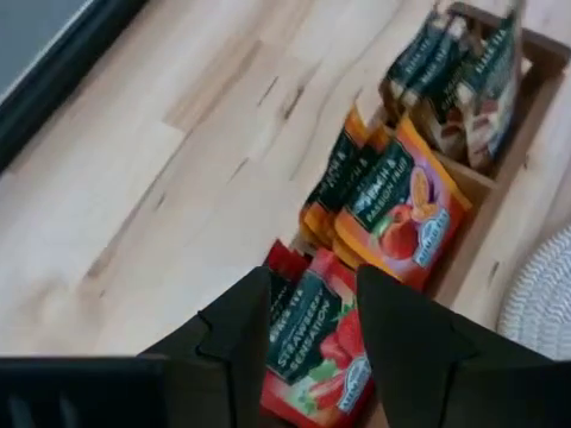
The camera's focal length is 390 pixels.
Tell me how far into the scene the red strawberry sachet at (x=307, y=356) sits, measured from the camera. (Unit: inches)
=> 6
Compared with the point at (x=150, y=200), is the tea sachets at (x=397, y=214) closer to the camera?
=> Yes
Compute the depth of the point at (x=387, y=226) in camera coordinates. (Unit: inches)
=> 7
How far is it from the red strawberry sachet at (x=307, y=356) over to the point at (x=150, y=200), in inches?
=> 6
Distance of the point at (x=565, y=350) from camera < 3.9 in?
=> No
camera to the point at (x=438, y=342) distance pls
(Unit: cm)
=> 6
